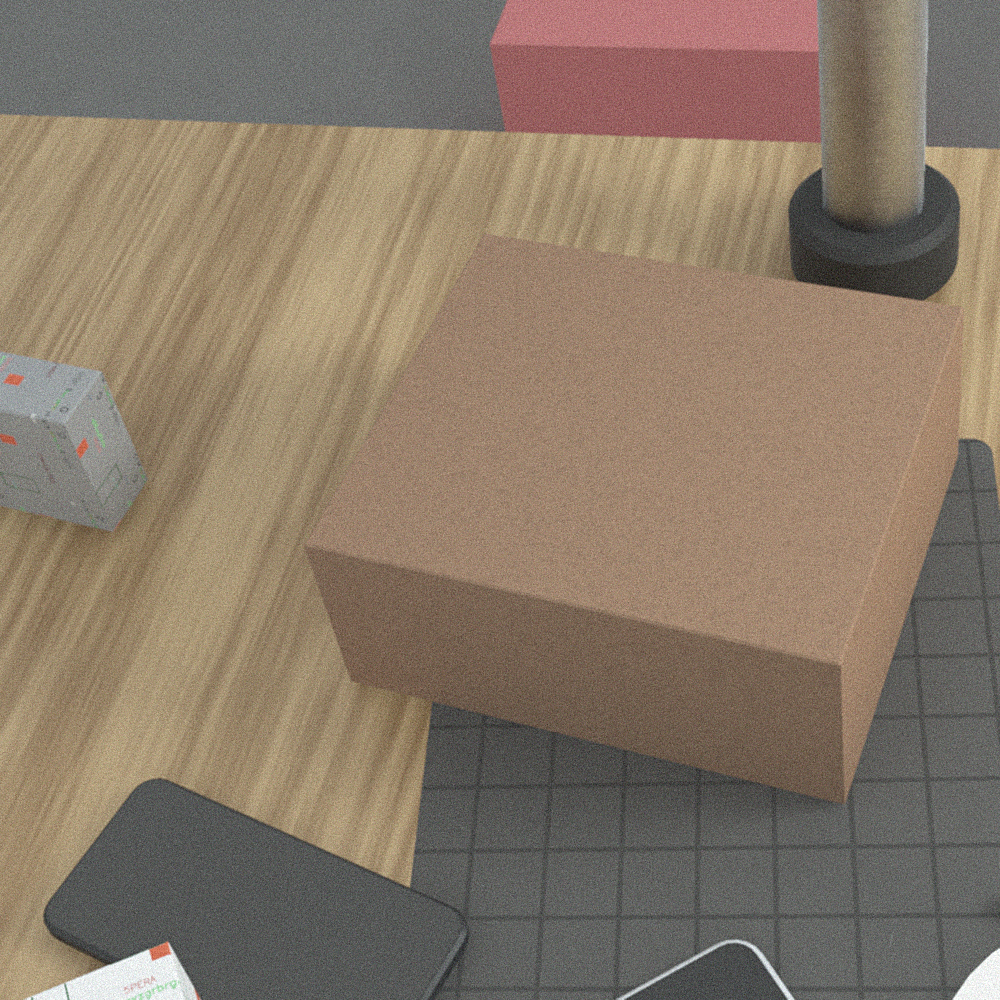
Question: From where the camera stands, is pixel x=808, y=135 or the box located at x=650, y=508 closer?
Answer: box located at x=650, y=508

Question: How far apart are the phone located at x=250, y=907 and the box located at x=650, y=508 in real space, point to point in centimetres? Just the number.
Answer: 19.7

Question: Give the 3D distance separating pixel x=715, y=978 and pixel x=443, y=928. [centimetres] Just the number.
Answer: 9.4

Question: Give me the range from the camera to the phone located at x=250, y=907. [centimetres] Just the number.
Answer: 67.1

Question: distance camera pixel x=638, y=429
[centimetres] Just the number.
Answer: 69.1

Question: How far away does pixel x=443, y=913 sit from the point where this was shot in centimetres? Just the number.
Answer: 65.8

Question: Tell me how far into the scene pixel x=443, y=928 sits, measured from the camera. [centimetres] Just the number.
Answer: 65.4

